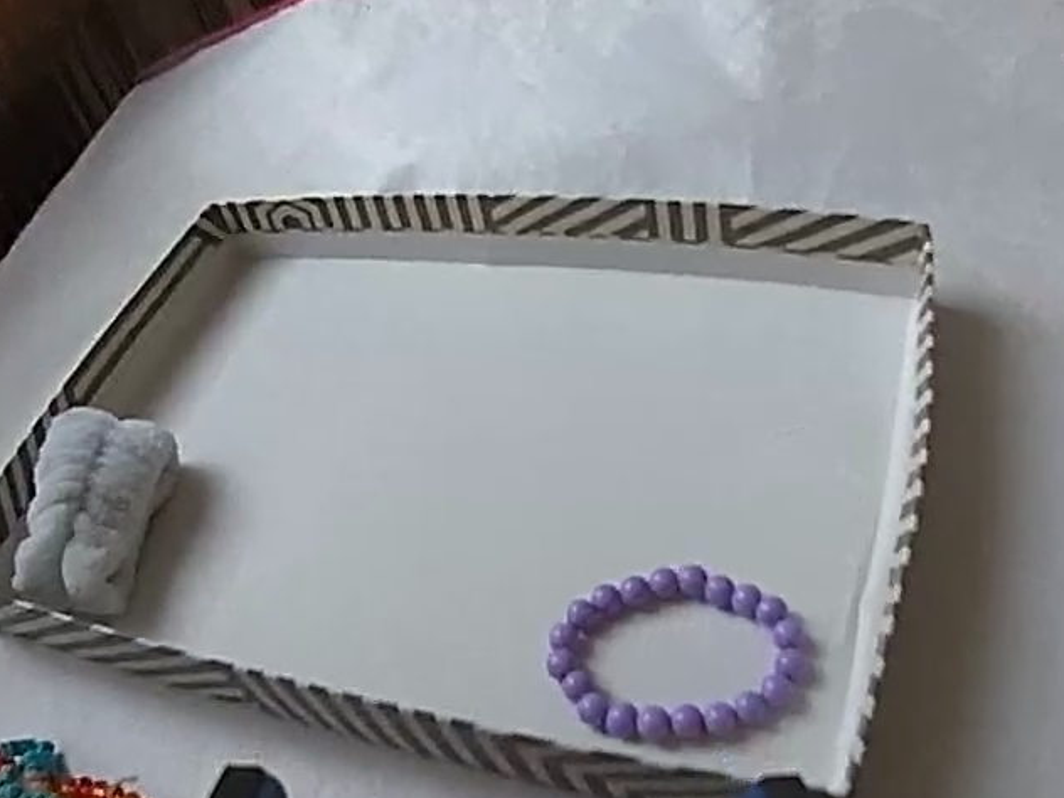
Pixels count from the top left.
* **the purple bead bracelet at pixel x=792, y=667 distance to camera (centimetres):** 28.1
